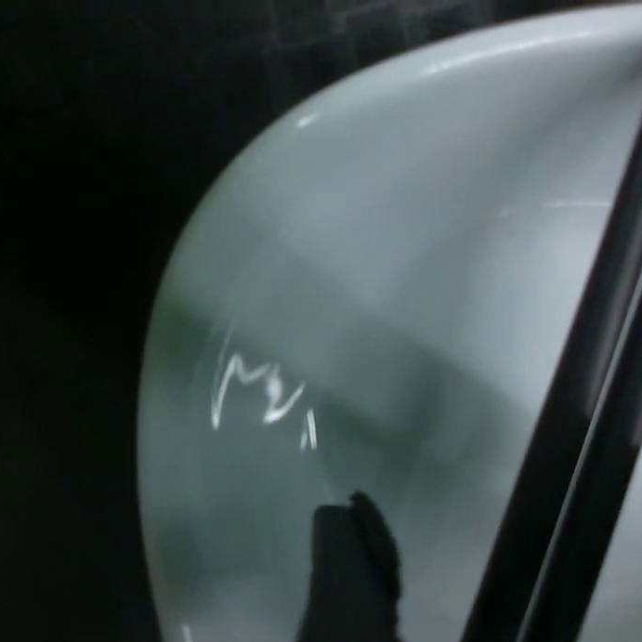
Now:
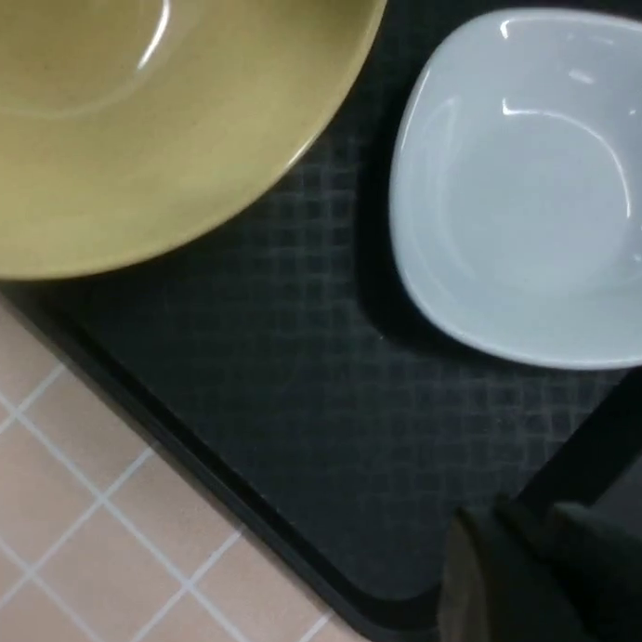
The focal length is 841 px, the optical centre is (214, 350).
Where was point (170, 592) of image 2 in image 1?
out of view
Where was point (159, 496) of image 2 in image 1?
out of view
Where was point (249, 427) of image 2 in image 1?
out of view
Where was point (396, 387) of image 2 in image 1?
out of view
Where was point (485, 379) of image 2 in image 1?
out of view
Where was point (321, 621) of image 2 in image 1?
out of view
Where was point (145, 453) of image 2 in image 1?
out of view
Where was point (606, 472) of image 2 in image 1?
out of view
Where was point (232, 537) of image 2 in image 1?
out of view
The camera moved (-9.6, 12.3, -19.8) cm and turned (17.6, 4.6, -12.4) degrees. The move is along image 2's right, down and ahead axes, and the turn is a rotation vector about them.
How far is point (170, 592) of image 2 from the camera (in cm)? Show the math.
In image 1: out of view, so can't triangulate
Depth by eye ≈ 34.3 cm
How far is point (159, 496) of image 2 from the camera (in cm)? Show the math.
In image 1: out of view, so can't triangulate
Depth by eye ≈ 34.2 cm
